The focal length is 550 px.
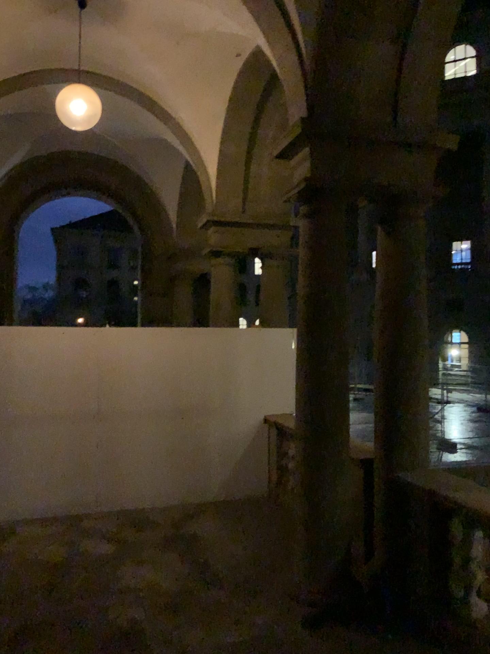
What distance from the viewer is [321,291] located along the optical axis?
4.00 meters

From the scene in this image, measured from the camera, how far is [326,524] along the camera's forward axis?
3900mm

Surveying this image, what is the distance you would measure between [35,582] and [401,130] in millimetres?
4549

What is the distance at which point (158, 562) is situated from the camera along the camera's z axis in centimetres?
470

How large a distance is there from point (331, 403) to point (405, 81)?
249cm

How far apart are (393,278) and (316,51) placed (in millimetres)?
1748

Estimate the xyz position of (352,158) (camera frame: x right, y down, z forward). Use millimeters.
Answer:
(808, -1205, 4078)

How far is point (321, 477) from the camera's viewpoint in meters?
3.92

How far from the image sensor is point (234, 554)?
15.8 feet

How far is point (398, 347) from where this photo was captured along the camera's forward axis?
13.8 feet

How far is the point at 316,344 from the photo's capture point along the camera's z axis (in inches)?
157

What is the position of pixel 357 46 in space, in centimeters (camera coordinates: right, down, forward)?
(82, -199, 397)

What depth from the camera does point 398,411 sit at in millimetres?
4148

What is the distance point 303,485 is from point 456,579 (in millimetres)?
1142

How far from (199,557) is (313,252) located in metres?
2.83

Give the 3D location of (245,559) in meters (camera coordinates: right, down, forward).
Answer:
(0.01, 2.07, 4.72)

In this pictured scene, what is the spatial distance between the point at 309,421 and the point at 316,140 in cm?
204

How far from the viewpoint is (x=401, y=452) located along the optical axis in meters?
4.10
